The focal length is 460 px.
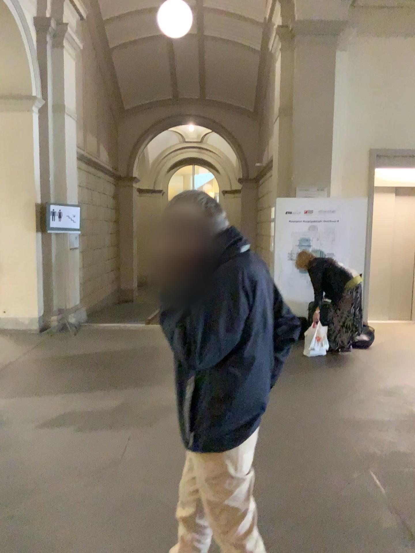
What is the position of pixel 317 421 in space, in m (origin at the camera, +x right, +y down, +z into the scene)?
(0.87, 1.17, 3.67)

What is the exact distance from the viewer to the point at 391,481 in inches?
110

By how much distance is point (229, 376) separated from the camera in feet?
4.73

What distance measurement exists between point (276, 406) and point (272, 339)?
8.56ft

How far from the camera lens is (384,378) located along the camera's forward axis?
4.75m

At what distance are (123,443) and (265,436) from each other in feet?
3.38

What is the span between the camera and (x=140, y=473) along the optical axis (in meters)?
2.84

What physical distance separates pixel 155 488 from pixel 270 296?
1.75m

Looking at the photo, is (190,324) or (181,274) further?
(181,274)

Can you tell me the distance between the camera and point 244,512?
153 cm

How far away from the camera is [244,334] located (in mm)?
1423

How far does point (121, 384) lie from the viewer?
441 centimetres

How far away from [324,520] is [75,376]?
117 inches

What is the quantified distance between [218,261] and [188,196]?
0.23 m

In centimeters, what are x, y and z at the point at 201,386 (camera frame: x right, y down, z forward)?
(-2, 36, 147)

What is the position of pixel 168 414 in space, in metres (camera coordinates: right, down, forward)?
(-0.32, 1.13, 3.73)

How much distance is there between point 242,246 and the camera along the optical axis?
1526mm

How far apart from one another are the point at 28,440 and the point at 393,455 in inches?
99.6

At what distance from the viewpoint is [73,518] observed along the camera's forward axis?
2.40 meters
